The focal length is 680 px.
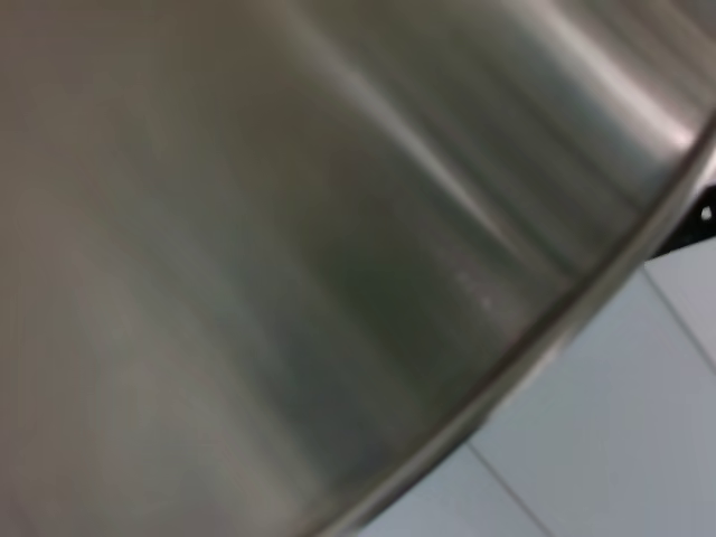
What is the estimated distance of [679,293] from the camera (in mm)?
588

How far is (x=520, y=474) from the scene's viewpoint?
1.950 feet

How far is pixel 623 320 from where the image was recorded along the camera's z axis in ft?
1.94

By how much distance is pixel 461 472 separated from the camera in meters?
0.58

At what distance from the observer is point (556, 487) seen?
58.6cm

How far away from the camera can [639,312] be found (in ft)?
1.94

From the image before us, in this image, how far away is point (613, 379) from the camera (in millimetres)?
586

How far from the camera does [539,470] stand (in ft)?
1.93
